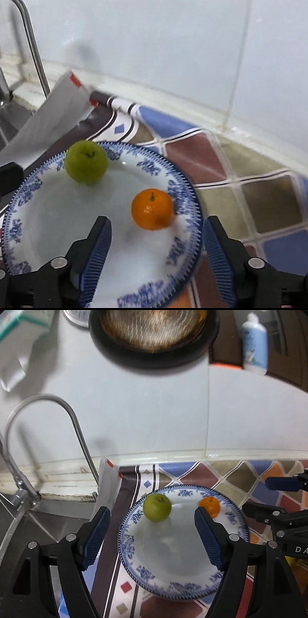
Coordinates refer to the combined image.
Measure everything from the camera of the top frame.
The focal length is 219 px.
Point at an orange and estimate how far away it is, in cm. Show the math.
Pixel: (153, 209)
Opposite edges: (131, 211), (174, 207)
Size in pixels = √((174 − 131)² + (211 − 207)²) = 43 px
Real size ≈ 4.0 cm
Distance from the camera = focal length × real size ÷ size in pixels = 219 × 4.0 ÷ 43 = 20.4 cm
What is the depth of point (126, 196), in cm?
23.7
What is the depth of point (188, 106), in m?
0.267
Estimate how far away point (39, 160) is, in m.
0.278
